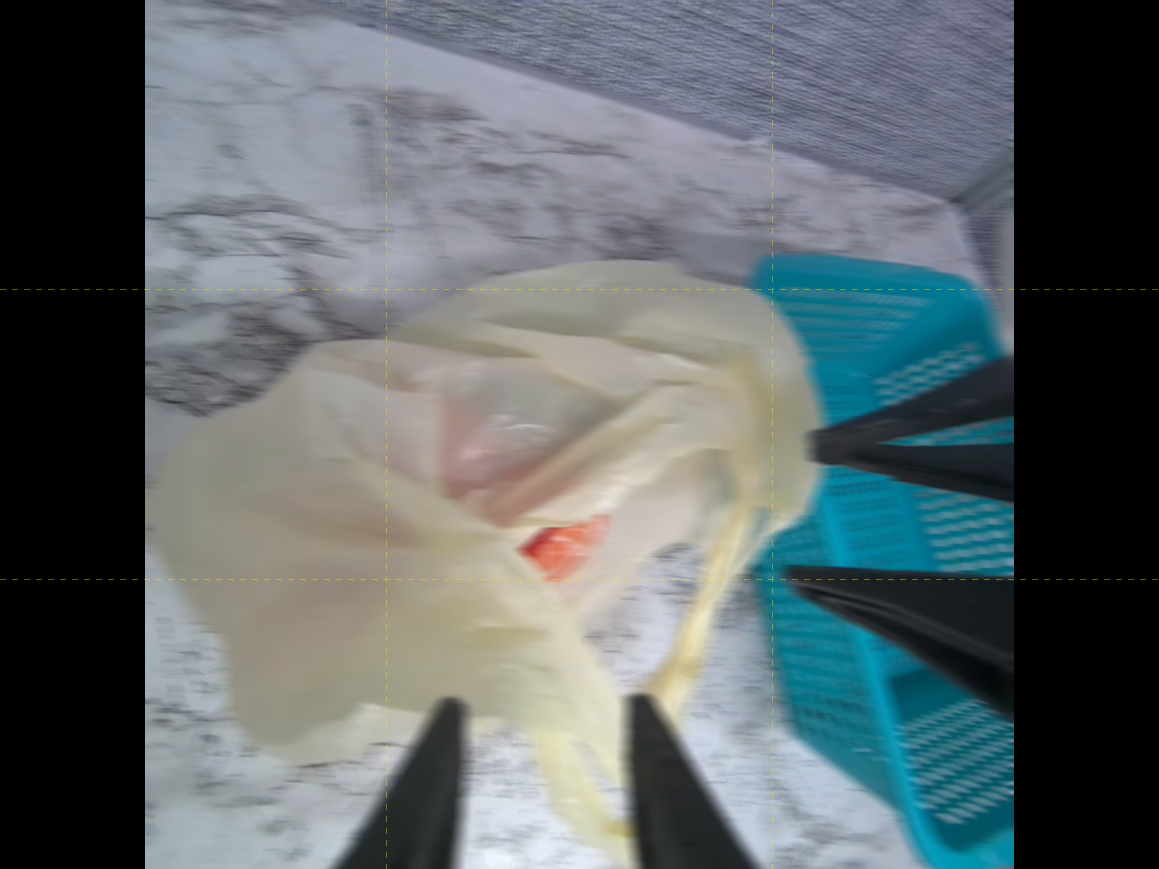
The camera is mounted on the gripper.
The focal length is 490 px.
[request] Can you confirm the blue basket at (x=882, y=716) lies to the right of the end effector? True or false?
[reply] true
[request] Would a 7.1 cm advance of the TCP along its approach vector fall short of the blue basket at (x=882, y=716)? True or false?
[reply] true
